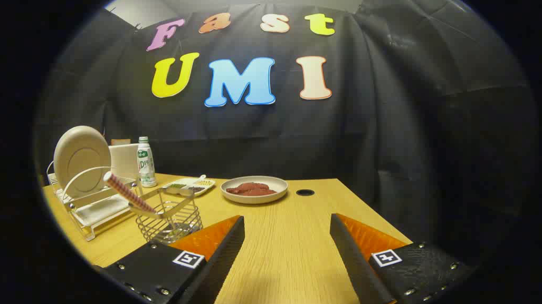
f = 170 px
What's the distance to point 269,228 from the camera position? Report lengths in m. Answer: I'd estimate 0.286 metres.
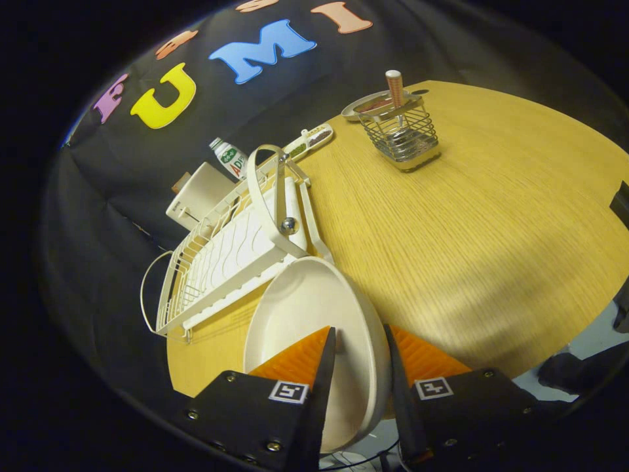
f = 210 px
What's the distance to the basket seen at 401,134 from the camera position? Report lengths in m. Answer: I'd estimate 0.211 metres.
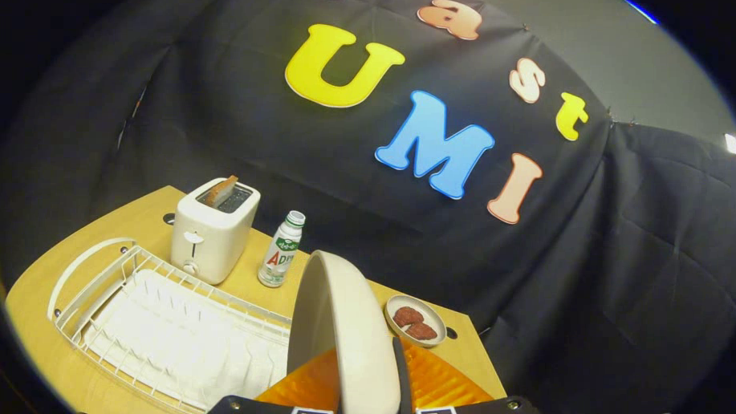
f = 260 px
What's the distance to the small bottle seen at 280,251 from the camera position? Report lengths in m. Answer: I'd estimate 0.483 metres.
